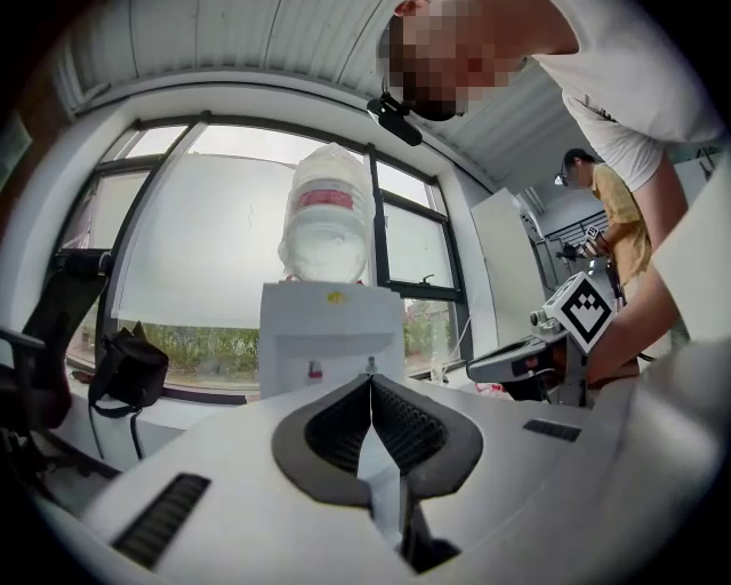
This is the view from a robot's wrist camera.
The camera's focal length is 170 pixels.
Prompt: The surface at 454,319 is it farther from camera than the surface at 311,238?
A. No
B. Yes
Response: B. Yes

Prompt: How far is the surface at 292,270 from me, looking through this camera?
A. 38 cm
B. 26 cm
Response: A. 38 cm

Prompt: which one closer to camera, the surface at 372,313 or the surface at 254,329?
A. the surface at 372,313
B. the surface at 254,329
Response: A. the surface at 372,313

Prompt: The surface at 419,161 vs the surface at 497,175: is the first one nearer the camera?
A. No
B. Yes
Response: B. Yes

